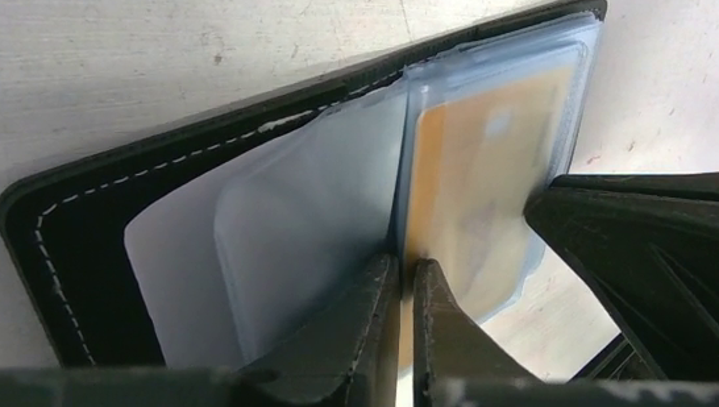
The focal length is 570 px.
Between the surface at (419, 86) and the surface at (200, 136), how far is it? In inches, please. 1.9in
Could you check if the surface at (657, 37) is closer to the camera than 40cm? yes
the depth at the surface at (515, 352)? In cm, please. 27.3cm
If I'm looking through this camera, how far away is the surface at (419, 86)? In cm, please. 12.3cm
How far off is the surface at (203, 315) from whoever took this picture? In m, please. 0.116m
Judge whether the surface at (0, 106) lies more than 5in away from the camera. no
